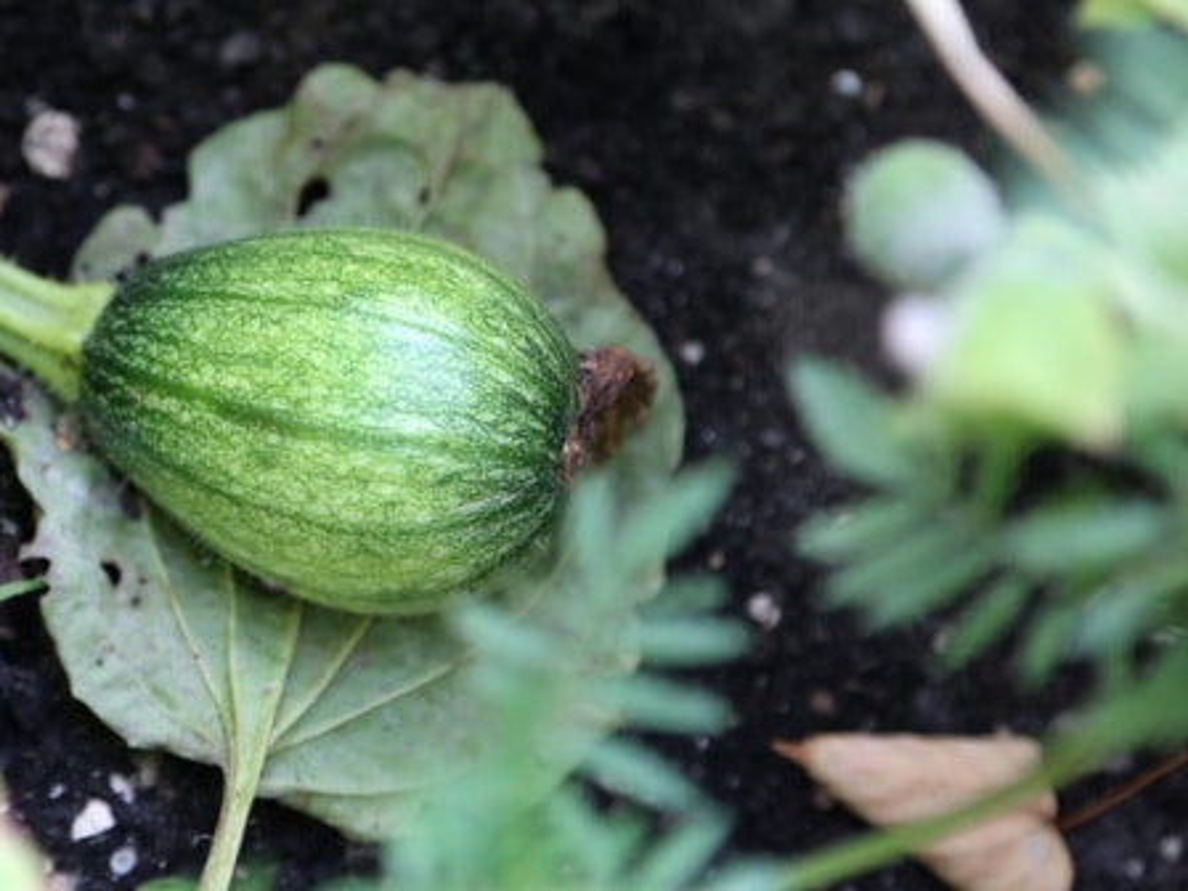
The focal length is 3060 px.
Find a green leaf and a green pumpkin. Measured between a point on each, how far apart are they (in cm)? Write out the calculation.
Green leaf: pixel (287, 651), depth ≈ 60.5 cm
Green pumpkin: pixel (335, 412), depth ≈ 56.9 cm
Difference in the image plane ≈ 4.9 cm
Depth difference = 60.5 − 56.9 = 3.6 cm
Straight-line distance = √(difference in the image plane² + depth difference²) = √(4.9² + 3.6²) = 6.1 cm
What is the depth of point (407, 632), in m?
0.614
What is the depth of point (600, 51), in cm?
66.9
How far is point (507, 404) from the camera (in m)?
0.577
